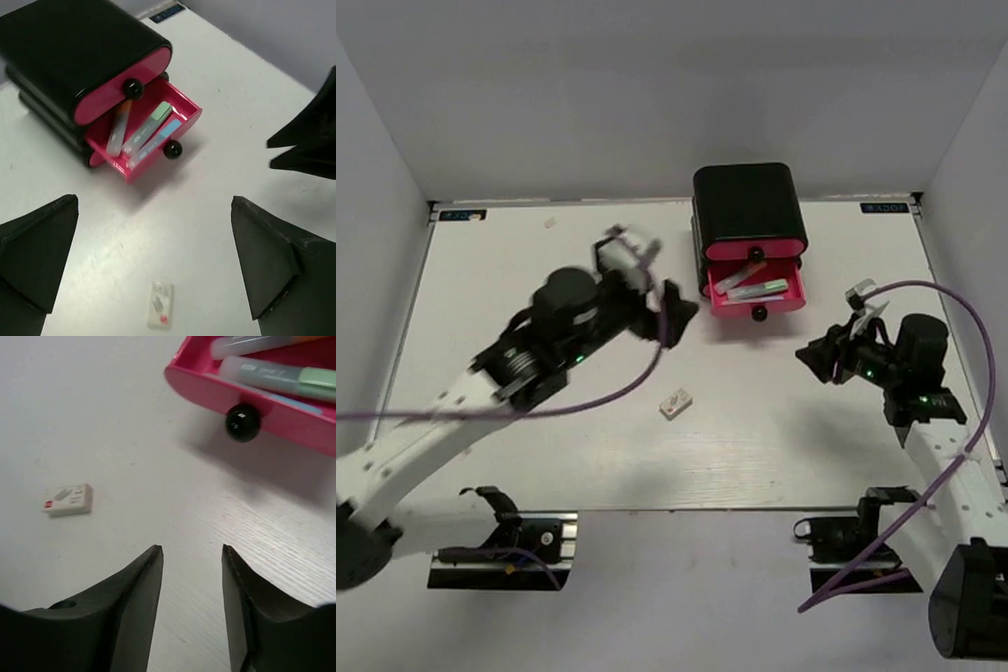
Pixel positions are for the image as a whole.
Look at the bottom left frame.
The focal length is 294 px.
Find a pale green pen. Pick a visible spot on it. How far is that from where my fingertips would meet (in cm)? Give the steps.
Where the fingertips would meet: at (192, 552), depth: about 14.9 cm
Pale green pen: at (286, 377), depth: about 24.5 cm
Ahead = object depth - fingertip depth = 24.5 - 14.9 = 9.6 cm
Right of the fingertips: about 7.6 cm
Down from the fingertips: about -13.6 cm
Straight-line distance = sqrt(ahead^2 + right^2 + down^2) = sqrt(9.6^2 + 7.6^2 + (-13.6)^2) = 18.3 cm
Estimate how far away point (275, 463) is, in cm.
31.2
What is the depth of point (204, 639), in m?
0.27
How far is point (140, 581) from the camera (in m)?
0.10
